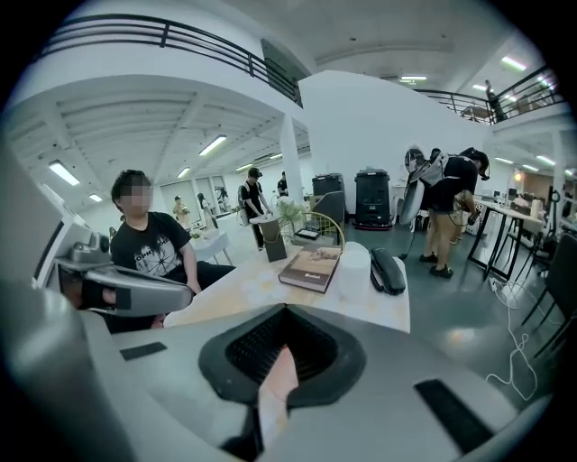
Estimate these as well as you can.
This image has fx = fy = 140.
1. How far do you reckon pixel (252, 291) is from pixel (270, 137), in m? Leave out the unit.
4.195
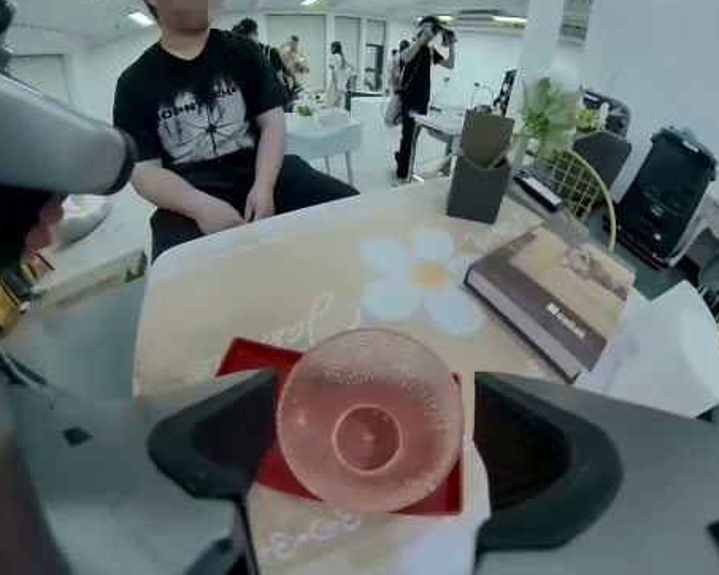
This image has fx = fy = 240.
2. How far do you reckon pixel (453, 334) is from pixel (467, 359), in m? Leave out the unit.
0.029
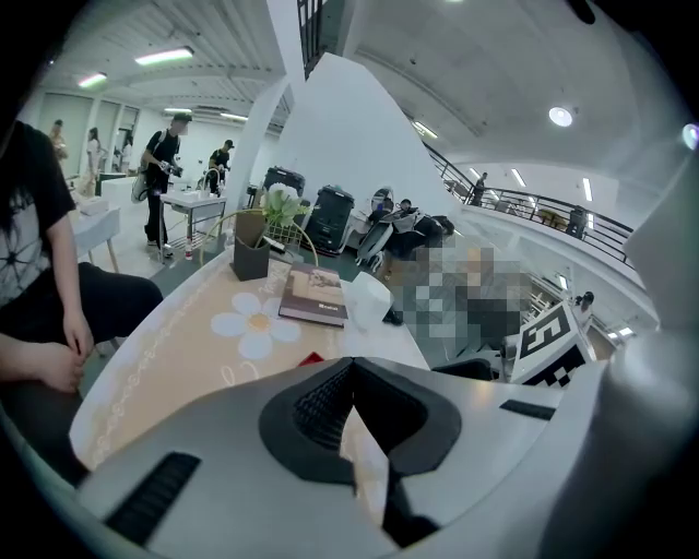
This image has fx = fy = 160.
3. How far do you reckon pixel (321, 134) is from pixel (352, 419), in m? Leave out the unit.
3.482
